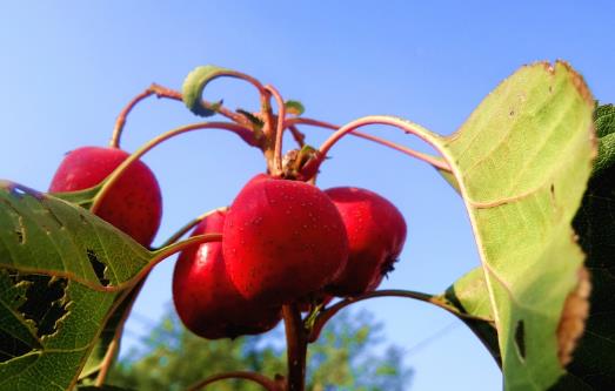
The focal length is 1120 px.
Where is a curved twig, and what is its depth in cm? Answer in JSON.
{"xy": [386, 294], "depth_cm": 22.1}
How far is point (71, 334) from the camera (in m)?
0.17
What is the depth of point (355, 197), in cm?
21.7
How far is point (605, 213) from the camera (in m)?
0.18
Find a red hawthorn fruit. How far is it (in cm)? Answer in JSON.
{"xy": [282, 240], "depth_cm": 18.6}
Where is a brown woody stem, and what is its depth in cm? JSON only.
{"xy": [278, 129], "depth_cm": 21.8}
